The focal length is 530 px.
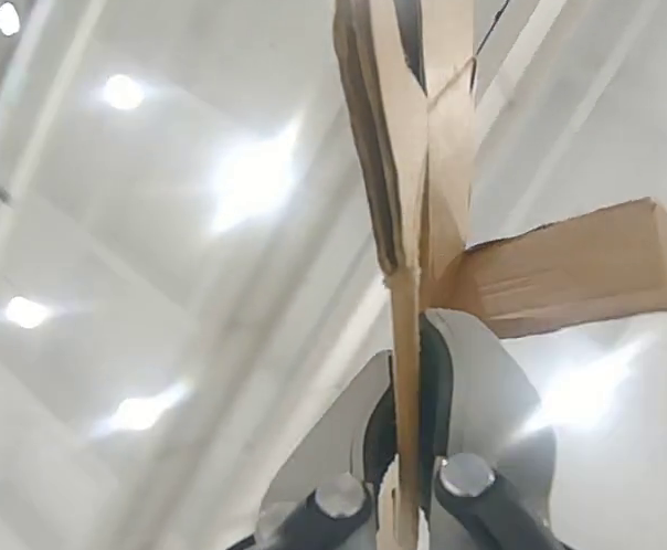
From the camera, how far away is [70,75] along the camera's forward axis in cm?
411.5

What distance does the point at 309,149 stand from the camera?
13.776 feet

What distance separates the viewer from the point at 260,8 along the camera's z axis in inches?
161.35

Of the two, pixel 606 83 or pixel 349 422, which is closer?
pixel 349 422

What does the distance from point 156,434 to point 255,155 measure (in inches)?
98.60

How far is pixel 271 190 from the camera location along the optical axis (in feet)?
14.00

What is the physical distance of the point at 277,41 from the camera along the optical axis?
13.482ft

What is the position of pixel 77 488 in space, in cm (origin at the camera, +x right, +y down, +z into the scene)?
(-224.1, 189.2, 466.0)

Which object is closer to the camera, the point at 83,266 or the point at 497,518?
the point at 497,518

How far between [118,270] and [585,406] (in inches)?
147.57

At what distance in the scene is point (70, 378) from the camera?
462.5 centimetres

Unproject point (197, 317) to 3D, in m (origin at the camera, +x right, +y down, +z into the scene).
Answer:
(-1.073, 0.363, 4.507)

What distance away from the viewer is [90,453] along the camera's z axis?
4651mm

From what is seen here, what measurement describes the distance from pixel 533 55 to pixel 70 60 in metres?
3.20

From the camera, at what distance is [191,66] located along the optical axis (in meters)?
4.21

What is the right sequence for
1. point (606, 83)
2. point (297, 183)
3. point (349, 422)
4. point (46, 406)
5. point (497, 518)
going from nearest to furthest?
point (497, 518)
point (349, 422)
point (606, 83)
point (297, 183)
point (46, 406)

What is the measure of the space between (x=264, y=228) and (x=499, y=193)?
5.897ft

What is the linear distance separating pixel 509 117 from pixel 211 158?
2.21 meters

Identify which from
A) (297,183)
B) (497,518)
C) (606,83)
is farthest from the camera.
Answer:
(297,183)

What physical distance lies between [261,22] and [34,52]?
1570mm

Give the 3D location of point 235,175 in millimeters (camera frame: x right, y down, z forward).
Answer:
(-693, -749, 4291)

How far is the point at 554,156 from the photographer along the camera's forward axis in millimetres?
3547
